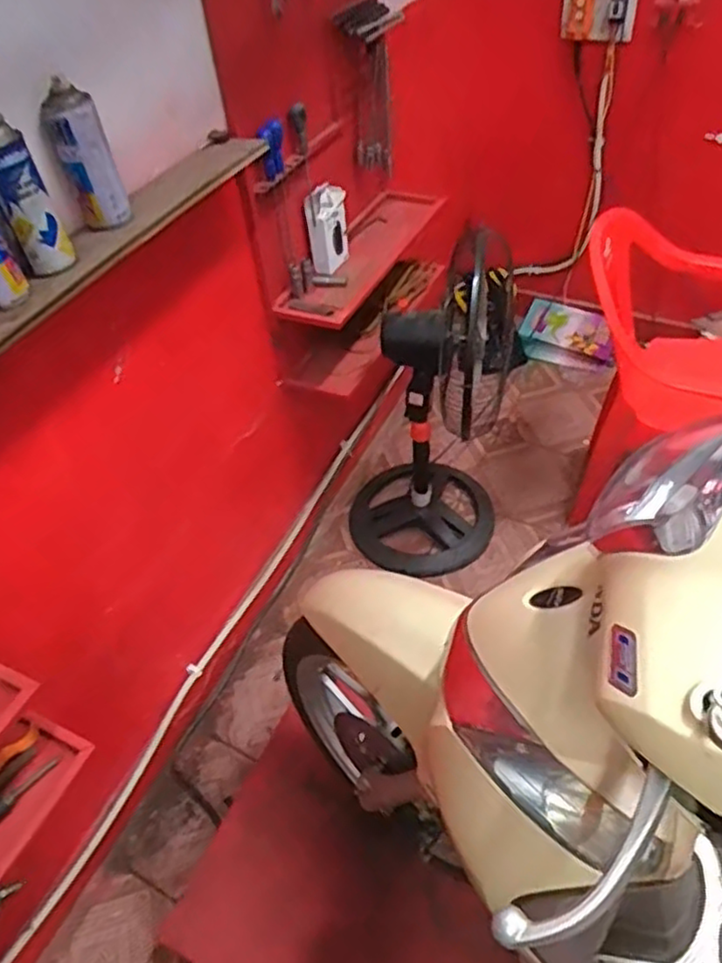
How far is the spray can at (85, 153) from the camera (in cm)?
88.1
